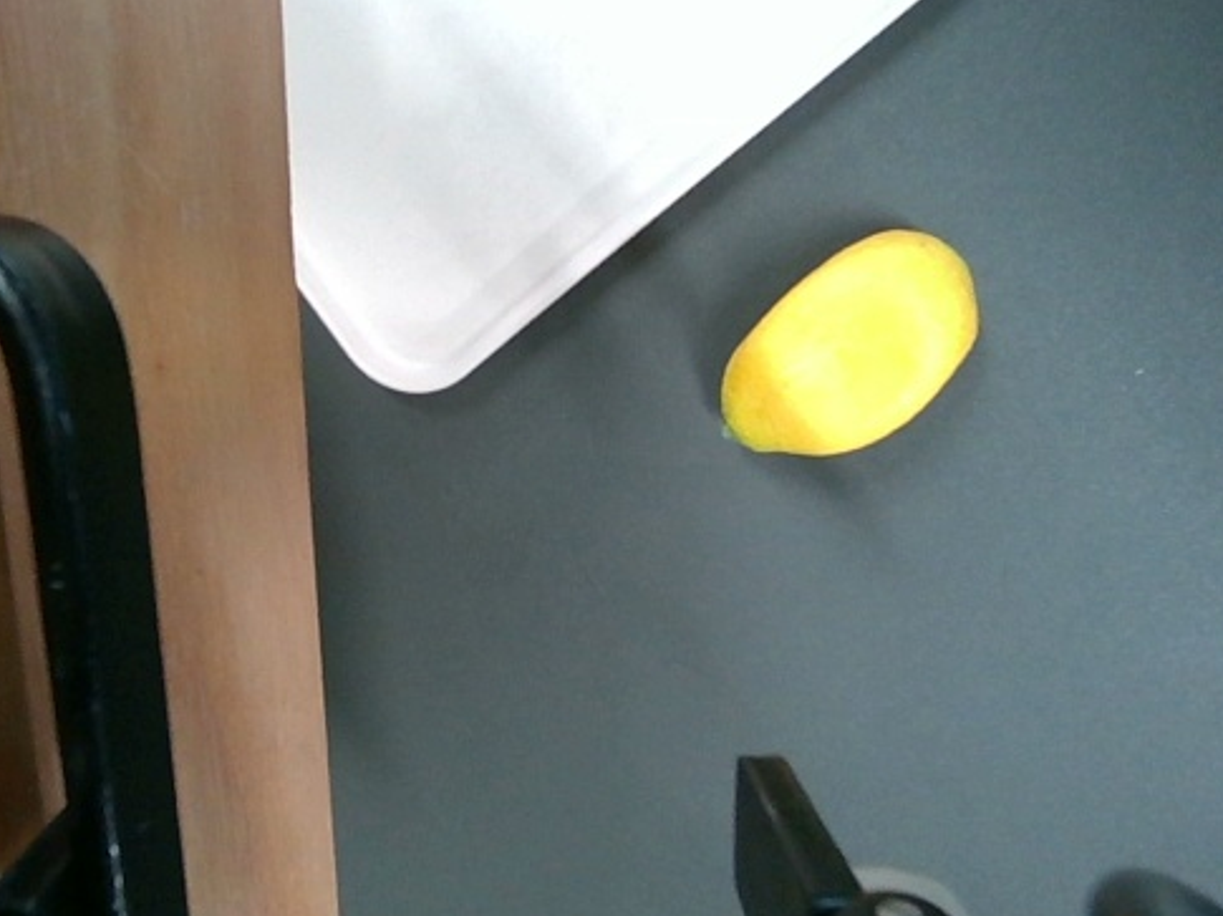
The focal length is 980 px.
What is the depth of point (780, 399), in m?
0.300
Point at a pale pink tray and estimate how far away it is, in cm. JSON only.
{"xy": [616, 64], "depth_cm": 32.9}
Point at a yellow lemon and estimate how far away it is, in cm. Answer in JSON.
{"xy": [853, 344], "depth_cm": 28.9}
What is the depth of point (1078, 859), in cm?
33.6
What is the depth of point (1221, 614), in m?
0.305
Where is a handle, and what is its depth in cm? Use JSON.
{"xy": [86, 591], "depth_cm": 10.6}
